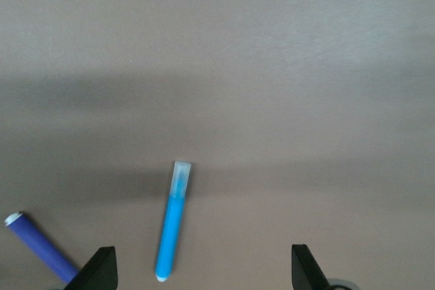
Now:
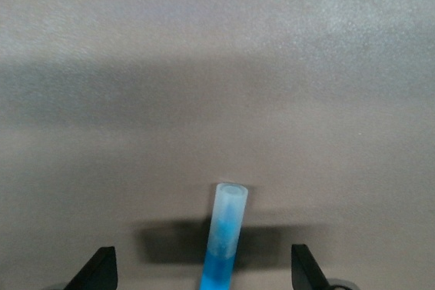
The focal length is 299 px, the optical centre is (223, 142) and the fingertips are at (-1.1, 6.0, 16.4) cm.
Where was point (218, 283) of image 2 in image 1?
[176, 211]
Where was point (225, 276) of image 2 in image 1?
[179, 207]
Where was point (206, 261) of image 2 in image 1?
[169, 200]
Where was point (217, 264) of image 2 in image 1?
[175, 201]
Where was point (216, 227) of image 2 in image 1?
[174, 183]
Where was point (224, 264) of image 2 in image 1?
[179, 201]
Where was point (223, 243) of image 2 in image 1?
[178, 191]
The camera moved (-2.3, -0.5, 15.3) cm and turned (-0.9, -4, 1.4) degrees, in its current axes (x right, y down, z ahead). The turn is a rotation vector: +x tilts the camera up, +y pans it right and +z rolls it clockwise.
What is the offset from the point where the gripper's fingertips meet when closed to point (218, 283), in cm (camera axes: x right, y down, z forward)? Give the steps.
In image 1: (176, 211)
Lens distortion: small
Corrected for the turn = (176, 211) rotated by (0.9, 4, -1.4) degrees = (199, 206)
Parallax in y = 206 - 283 = -77 px
Pixels from centre = 206 - 142 = 64 px
Depth = (focal length · move down - pixels from centre · move ahead) / parallax = (299 · (-0.5) - 64 · 15.3) / (-77) = (-149.5 - 979.2) / (-77) = -1128.7 / (-77) = 14.7 cm
Right of the camera = (x - centre x) · depth / focal length = (218 - 223) · 14.7 / 299 = -0.2 cm
Down from the camera = (y - centre y) · depth / focal length = (283 - 142) · 14.7 / 299 = 6.9 cm
Offset = (right, down, depth) - fingertips = (-0.2, 6.9, 14.7) - (-1.1, 6.0, 16.4) = (0.9, 0.9, -1.7) cm
Is that point where the fingertips would close? yes
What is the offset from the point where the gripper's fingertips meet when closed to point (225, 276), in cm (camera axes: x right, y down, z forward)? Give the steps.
In image 1: (179, 207)
Lens distortion: small
Corrected for the turn = (179, 207) rotated by (0.9, 4, -1.4) degrees = (202, 202)
Parallax in y = 202 - 276 = -74 px
Pixels from centre = 202 - 142 = 60 px
Depth = (focal length · move down - pixels from centre · move ahead) / parallax = (299 · (-0.5) - 60 · 15.3) / (-74) = (-149.5 - 918) / (-74) = -1067.5 / (-74) = 14.4 cm
Right of the camera = (x - centre x) · depth / focal length = (225 - 223) · 14.4 / 299 = 0.1 cm
Down from the camera = (y - centre y) · depth / focal length = (276 - 142) · 14.4 / 299 = 6.5 cm
Offset = (right, down, depth) - fingertips = (0.1, 6.5, 14.4) - (-1.1, 6.0, 16.4) = (1.2, 0.5, -2.0) cm
Is that point where the fingertips would close? yes
